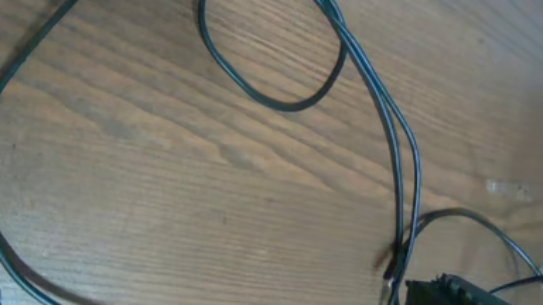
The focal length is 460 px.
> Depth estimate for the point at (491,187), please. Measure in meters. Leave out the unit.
0.490
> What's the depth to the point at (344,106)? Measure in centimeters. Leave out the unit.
37.2
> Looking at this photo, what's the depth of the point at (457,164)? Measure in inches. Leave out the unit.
18.0
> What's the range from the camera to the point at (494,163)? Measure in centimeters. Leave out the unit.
49.4
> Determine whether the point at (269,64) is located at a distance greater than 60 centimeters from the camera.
No
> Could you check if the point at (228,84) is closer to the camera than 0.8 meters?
Yes
